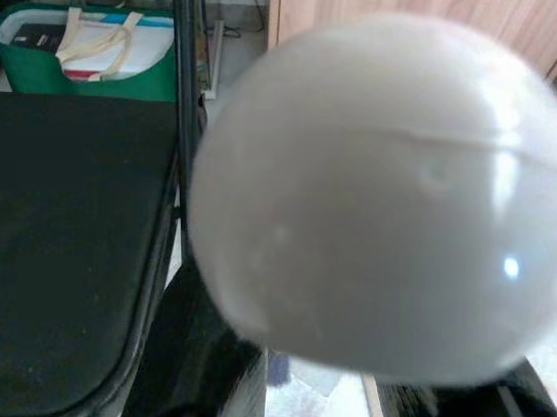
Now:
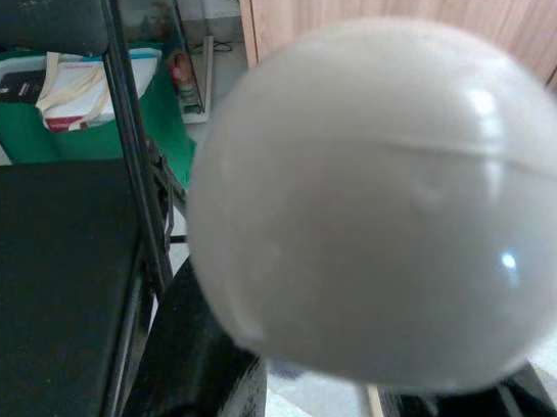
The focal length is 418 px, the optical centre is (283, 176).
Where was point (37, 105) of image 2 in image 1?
[56, 55]
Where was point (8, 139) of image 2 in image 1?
[22, 85]
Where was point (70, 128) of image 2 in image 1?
[89, 79]
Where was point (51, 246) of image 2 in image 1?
[87, 165]
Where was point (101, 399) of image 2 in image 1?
[135, 291]
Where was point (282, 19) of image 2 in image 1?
[307, 1]
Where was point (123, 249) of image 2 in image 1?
[155, 174]
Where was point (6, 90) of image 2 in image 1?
[24, 39]
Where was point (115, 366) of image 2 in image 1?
[147, 268]
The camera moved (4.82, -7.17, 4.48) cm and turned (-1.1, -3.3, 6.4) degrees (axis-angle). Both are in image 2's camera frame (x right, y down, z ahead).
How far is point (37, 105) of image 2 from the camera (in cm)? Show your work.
In image 1: (56, 55)
Lens distortion: small
Without the rotation = (56, 55) rotated by (1.1, 3.3, -6.4) degrees = (73, 74)
Parallax in x = 73 - 37 = 36 px
Pixels from centre = 73 - 283 = -210 px
Depth = (focal length × move right - pixels from centre × move ahead) / parallax = (418 × 4.82 - (-210) × 4.48) / 36 = (2014.76 - (-940.8)) / 36 = 2955.56 / 36 = 82.1 cm
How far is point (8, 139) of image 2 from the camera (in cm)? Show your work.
In image 1: (22, 85)
Lens distortion: small
Without the rotation = (22, 85) rotated by (1.1, 3.3, -6.4) degrees = (45, 107)
Parallax in x = 45 - 8 = 37 px
Pixels from centre = 45 - 283 = -238 px
Depth = (focal length × move right - pixels from centre × move ahead) / parallax = (418 × 4.82 - (-238) × 4.48) / 37 = (2014.76 - (-1066.24)) / 37 = 3081 / 37 = 83.3 cm
